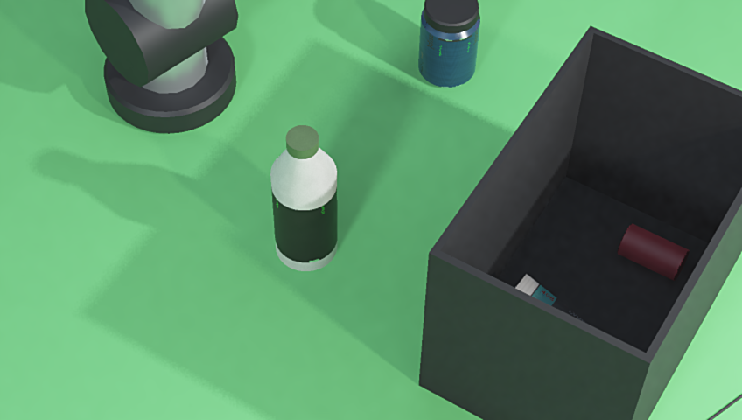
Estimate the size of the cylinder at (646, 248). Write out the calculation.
Physical span: about 6.3 cm
Opposite edges: (623, 237), (682, 266)
Span in pixels = sqrt((682 - 623)^2 + (266 - 237)^2) = 66 px
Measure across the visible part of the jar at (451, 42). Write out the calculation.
Physical span: about 6.1 cm
Opposite edges: (419, 41), (477, 44)
Span in pixels = sqrt((477 - 419)^2 + (44 - 41)^2) = 58 px
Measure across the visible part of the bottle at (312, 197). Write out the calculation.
Physical span: about 6.0 cm
Opposite edges: (272, 198), (336, 197)
Span in pixels = sqrt((336 - 272)^2 + (198 - 197)^2) = 64 px
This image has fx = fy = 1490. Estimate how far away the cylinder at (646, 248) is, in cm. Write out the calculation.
Depth = focal length * physical span / span in pixels = 1490 * 6.3 / 66 = 142.2 cm
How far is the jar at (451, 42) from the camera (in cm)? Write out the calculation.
Depth = focal length * physical span / span in pixels = 1490 * 6.1 / 58 = 156.7 cm
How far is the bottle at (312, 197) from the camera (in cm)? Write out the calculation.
Depth = focal length * physical span / span in pixels = 1490 * 6.0 / 64 = 139.7 cm
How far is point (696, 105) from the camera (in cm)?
136.6
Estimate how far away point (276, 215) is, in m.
1.43
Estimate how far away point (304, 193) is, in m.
1.38
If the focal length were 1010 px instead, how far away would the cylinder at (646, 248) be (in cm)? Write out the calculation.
Depth = focal length * physical span / span in pixels = 1010 * 6.3 / 66 = 96.4 cm
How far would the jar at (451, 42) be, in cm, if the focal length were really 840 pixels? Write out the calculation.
Depth = focal length * physical span / span in pixels = 840 * 6.1 / 58 = 88.3 cm
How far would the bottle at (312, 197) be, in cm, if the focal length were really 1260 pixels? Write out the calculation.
Depth = focal length * physical span / span in pixels = 1260 * 6.0 / 64 = 118.1 cm
